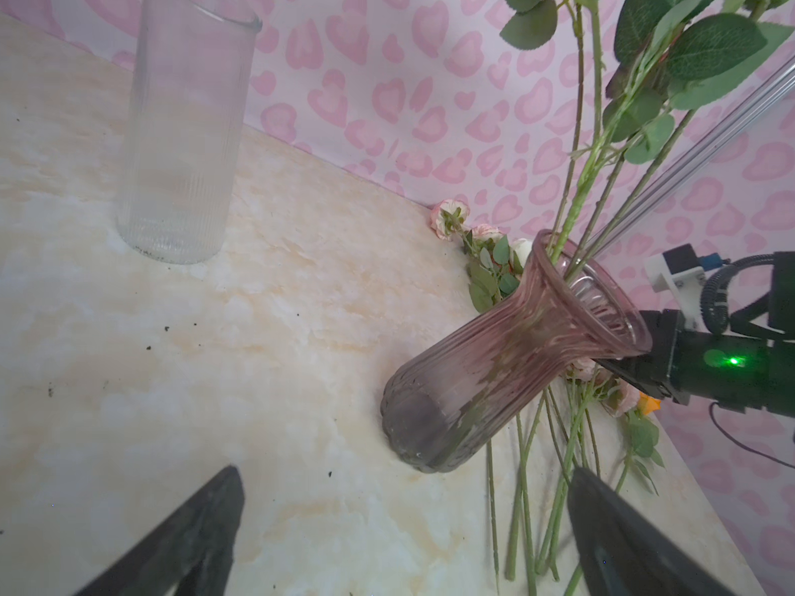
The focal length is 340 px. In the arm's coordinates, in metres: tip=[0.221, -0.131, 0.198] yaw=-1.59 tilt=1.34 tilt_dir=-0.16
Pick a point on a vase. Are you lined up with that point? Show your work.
Vase: pixel (470, 383)
Spot straight below the gripper: below the picture
Gap right in the picture ≈ 0.113 m
Gap up in the picture ≈ 0.116 m
Picture right, in the arm's axes = (cos(yaw), sin(yaw)) = (cos(-1.59), sin(-1.59)) = (-0.019, -1.000)
Picture up, in the arm's axes = (-sin(yaw), cos(yaw)) = (1.000, -0.019)
Move = gap right × picture right + gap up × picture up = 0.113 × (-0.019, -1.000) + 0.116 × (1.000, -0.019) = (0.114, -0.115) m
Goal = tip + move = (0.221, -0.131) + (0.114, -0.115) = (0.335, -0.246) m
Length of the move = √(0.114² + (-0.115)²) = 0.162 m
Lined up (within 0.02 m)? 0.162 ≥ 0.02, so no
